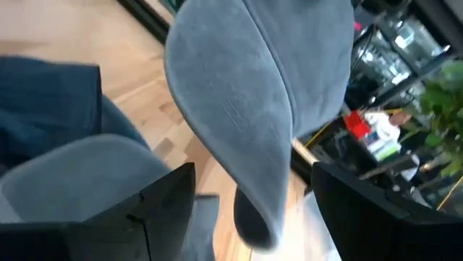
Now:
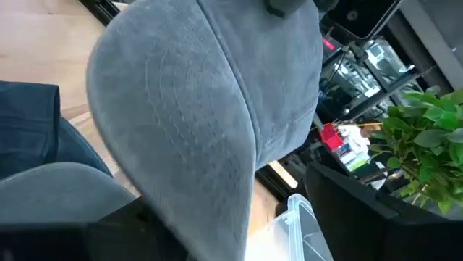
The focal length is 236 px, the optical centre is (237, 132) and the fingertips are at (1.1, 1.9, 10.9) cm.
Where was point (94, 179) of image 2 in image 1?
[136, 153]
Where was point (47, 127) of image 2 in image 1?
[92, 103]
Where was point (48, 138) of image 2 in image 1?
[93, 113]
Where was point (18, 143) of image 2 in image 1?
[67, 117]
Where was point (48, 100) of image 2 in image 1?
[91, 79]
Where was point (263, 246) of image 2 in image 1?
[293, 227]
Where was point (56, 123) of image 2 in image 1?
[99, 100]
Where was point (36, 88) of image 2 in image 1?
[81, 69]
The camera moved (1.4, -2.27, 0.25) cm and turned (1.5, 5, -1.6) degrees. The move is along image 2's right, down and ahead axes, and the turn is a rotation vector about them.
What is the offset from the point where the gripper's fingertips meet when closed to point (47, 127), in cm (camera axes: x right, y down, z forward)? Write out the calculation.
Same point in image 1: (92, 103)
Lens distortion: small
With the camera's turn undone = (92, 103) rotated by (-1.5, -5, 1.6) degrees = (63, 103)
Disparity in y = 103 - 127 = -24 px
Pixels from centre = 103 - 132 = -29 px
Depth = (focal length × move down - pixels from centre × move ahead) / disparity = (236 × (-2.27) - (-29) × 0.25) / (-24) = (-535.72 - (-7.25)) / (-24) = -528.47 / (-24) = 22.0 cm
Right of the camera ≈ -17.9 cm
Down from the camera ≈ -0.5 cm
From the fingertips = (right, down, depth) - fingertips = (-17.9, -0.5, 22.0) - (1.1, 1.9, 10.9) = (-19.0, -2.4, 11.1) cm
Is that point where the fingertips would close? no
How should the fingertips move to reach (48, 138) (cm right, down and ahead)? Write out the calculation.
Same point in image 1: (93, 113)
Lens distortion: small
With the camera's turn undone = (93, 113) rotated by (-1.5, -5, 1.6) degrees = (64, 114)
Disparity in y = 114 - 138 = -24 px
Pixels from centre = 114 - 132 = -18 px
Depth = (focal length × move down - pixels from centre × move ahead) / disparity = (236 × (-2.27) - (-18) × 0.25) / (-24) = (-535.72 - (-4.5)) / (-24) = -531.22 / (-24) = 22.1 cm
Right of the camera ≈ -17.9 cm
Down from the camera ≈ 0.6 cm
From the fingertips = (right, down, depth) - fingertips = (-17.9, 0.6, 22.1) - (1.1, 1.9, 10.9) = (-19.0, -1.3, 11.2) cm
Is that point where the fingertips would close? no
